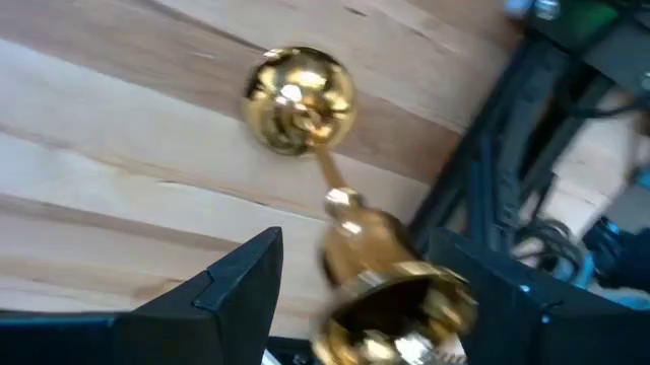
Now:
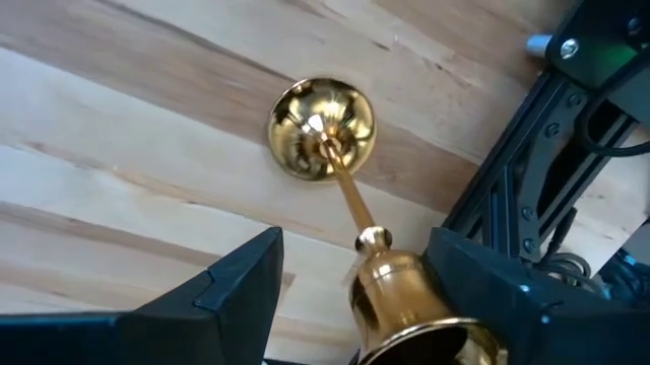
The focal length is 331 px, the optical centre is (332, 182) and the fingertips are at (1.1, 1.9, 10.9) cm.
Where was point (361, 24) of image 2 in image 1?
out of view
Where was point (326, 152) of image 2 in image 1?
[302, 124]
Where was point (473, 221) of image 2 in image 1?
[455, 190]
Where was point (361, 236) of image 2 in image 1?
[329, 196]
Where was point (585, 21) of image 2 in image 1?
out of view
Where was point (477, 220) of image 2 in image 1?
[460, 189]
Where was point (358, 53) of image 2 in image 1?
[332, 20]
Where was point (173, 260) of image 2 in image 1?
[153, 240]
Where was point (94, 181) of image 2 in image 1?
[65, 163]
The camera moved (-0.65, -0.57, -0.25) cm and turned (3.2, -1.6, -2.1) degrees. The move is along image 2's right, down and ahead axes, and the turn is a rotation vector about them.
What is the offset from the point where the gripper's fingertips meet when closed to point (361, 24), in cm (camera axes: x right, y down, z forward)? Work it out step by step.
In image 1: out of view, so can't triangulate
Estimated depth ≈ 18.2 cm
Right of the camera = (x - centre x) * depth / focal length = (361 - 332) * 18.2 / 331 = 1.6 cm
Down from the camera = (y - centre y) * depth / focal length = (24 - 182) * 18.2 / 331 = -8.7 cm
Offset = (right, down, depth) - fingertips = (1.6, -8.7, 18.2) - (1.1, 1.9, 10.9) = (0.5, -10.6, 7.3) cm
Between the fingers? no
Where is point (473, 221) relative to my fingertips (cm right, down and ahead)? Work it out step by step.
In image 1: (455, 190)
Lens distortion: small
With the camera's turn undone = (455, 190) rotated by (-3.2, 1.6, 2.1) degrees = (465, 213)
Shift in x = 465 - 473 = -8 px, too small to triangulate
Estimated depth ≈ 23.4 cm
Right of the camera = (x - centre x) * depth / focal length = (473 - 332) * 23.4 / 331 = 10.0 cm
Down from the camera = (y - centre y) * depth / focal length = (221 - 182) * 23.4 / 331 = 2.8 cm
Offset = (right, down, depth) - fingertips = (10.0, 2.8, 23.4) - (1.1, 1.9, 10.9) = (8.9, 0.9, 12.5) cm
Between the fingers? no
